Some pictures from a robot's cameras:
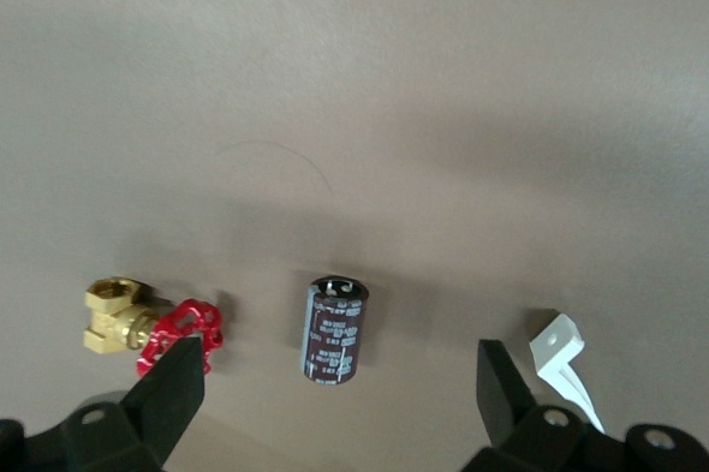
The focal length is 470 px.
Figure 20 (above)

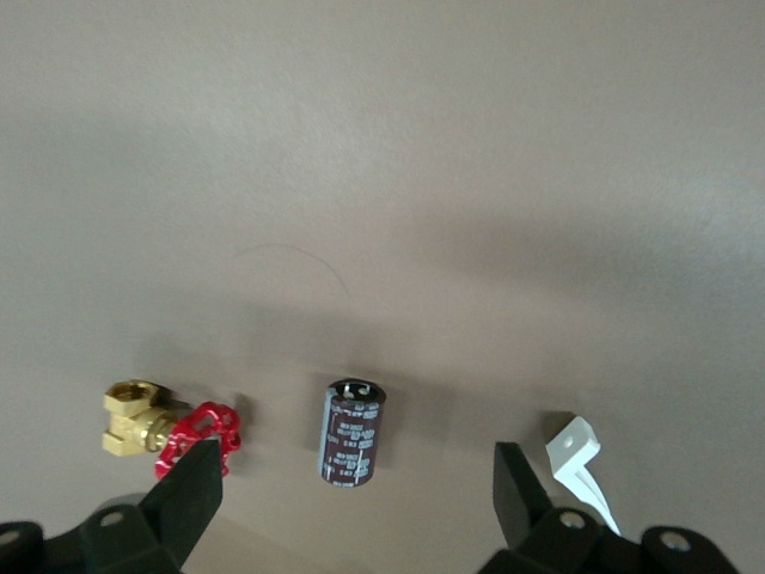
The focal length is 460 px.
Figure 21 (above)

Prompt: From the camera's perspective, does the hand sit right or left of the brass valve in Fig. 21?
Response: right

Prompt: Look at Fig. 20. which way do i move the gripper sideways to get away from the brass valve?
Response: right

